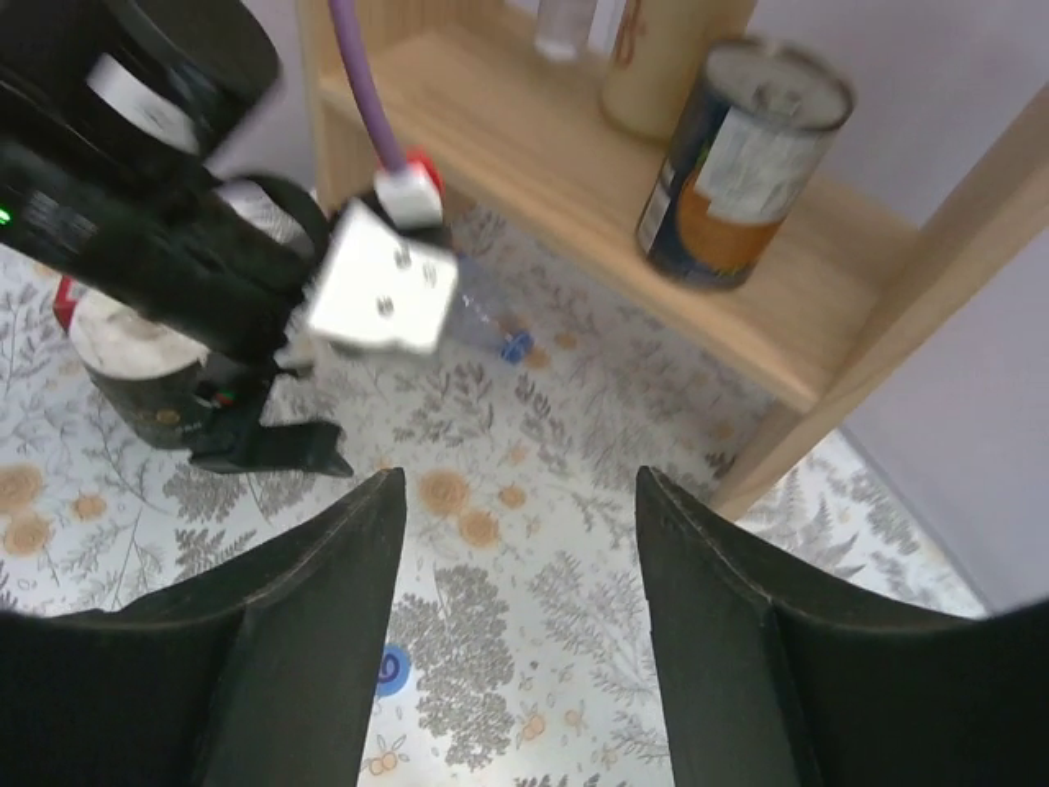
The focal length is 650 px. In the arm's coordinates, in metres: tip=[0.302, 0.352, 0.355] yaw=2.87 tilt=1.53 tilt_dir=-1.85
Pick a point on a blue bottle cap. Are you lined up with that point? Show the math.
Blue bottle cap: at (395, 664)
Spot straight below the gripper: (433, 743)
Offset right in the picture ≈ -0.029 m
Offset up in the picture ≈ 0.045 m
Picture right, in the arm's axes = (cos(yaw), sin(yaw)) = (cos(2.87), sin(2.87)) = (-0.963, 0.268)
Picture up, in the arm's axes = (-sin(yaw), cos(yaw)) = (-0.268, -0.963)
Move = offset right × picture right + offset up × picture up = -0.029 × (-0.963, 0.268) + 0.045 × (-0.268, -0.963) = (0.016, -0.051) m
Target = tip + move = (0.302, 0.352) + (0.016, -0.051) = (0.318, 0.301) m
Length of the move = √(0.016² + (-0.051)²) = 0.053 m
Lined up (within 0.02 m)? 0.053 ≥ 0.02, so no
